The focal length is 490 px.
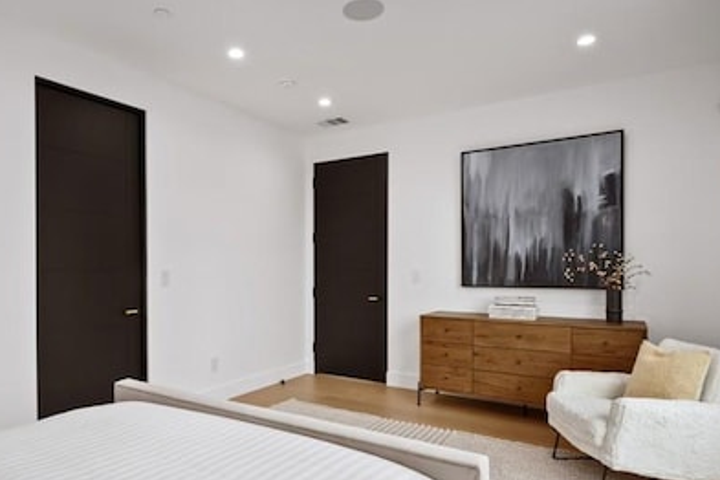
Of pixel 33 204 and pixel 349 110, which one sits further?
pixel 349 110

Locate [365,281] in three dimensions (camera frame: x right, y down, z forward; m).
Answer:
(0.02, 0.43, 5.06)

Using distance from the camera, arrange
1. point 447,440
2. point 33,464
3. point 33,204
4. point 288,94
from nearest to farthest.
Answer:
point 33,464 → point 33,204 → point 447,440 → point 288,94

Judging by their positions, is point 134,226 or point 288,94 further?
point 288,94

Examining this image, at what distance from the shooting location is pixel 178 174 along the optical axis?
3817 mm

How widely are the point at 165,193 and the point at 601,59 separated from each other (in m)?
3.28

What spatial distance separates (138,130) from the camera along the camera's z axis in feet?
11.6

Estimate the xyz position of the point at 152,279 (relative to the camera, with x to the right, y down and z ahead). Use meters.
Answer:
(-1.58, 0.30, 3.54)

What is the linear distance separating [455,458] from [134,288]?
283cm

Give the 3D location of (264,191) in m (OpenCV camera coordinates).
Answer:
(-0.96, -0.47, 4.79)

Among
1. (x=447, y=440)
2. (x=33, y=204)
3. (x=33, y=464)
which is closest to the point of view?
(x=33, y=464)

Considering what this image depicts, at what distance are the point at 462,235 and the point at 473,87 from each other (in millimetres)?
1272

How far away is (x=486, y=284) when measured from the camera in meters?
4.48

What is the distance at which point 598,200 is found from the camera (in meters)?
4.15

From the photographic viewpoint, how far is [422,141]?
485 centimetres

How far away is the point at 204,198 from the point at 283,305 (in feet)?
4.85

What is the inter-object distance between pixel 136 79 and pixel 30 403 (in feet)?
7.62

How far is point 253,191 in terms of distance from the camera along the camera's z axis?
4.64 meters

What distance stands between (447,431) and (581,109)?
275cm

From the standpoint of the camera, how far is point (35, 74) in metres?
2.81

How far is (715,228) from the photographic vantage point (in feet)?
12.5

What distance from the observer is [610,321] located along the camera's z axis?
383cm

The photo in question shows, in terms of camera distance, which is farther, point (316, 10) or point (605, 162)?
point (605, 162)
